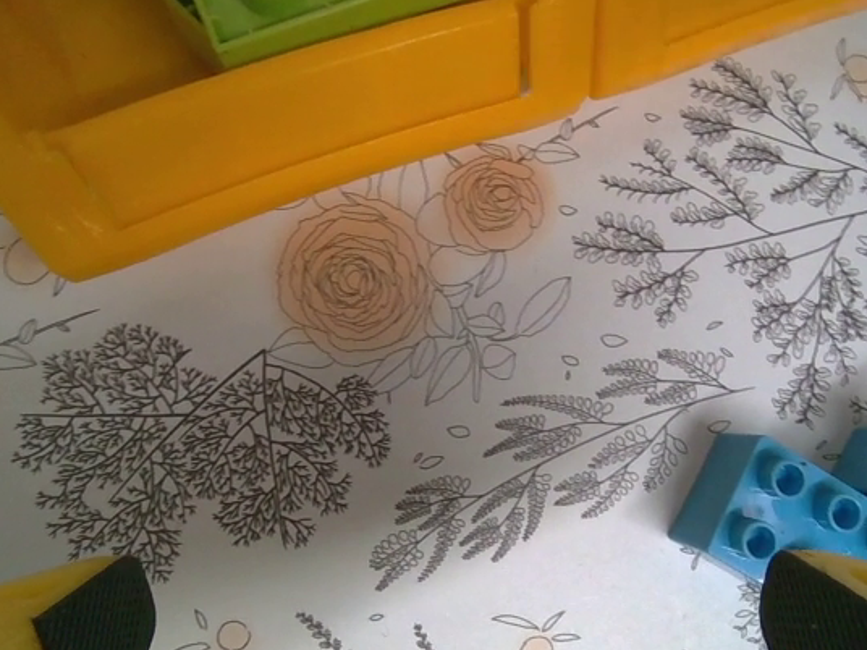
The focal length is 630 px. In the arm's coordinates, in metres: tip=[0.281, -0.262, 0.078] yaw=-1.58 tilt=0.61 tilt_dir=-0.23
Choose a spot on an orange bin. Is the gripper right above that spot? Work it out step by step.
Orange bin: pixel (118, 151)
Spot straight below the gripper: (414, 529)
Offset right in the image ≈ -0.058 m
Offset up in the image ≈ 0.075 m
Image right, in the arm's axes = (cos(yaw), sin(yaw)) = (cos(-1.58), sin(-1.58)) = (-0.009, -1.000)
Image up, in the arm's axes = (-sin(yaw), cos(yaw)) = (1.000, -0.009)
Move = offset right × image right + offset up × image up = -0.058 × (-0.009, -1.000) + 0.075 × (1.000, -0.009) = (0.076, 0.057) m
New position = tip + move = (0.281, -0.262) + (0.076, 0.057) = (0.357, -0.205) m
Distance to move = √(0.076² + 0.057²) = 0.095 m
Lined up (within 0.02 m)? 0.095 ≥ 0.02, so no
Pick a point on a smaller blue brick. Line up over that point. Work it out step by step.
Smaller blue brick: pixel (757, 502)
Spot straight below the gripper: (414, 529)
Offset right in the image ≈ 0.080 m
Offset up in the image ≈ 0.007 m
Image right, in the arm's axes = (cos(yaw), sin(yaw)) = (cos(-1.58), sin(-1.58)) = (-0.009, -1.000)
Image up, in the arm's axes = (-sin(yaw), cos(yaw)) = (1.000, -0.009)
Move = offset right × image right + offset up × image up = 0.080 × (-0.009, -1.000) + 0.007 × (1.000, -0.009) = (0.006, -0.080) m
New position = tip + move = (0.281, -0.262) + (0.006, -0.080) = (0.287, -0.342) m
Distance to move = √(0.006² + (-0.080)²) = 0.080 m
Lined up already (within 0.02 m)? 0.080 ≥ 0.02, so no
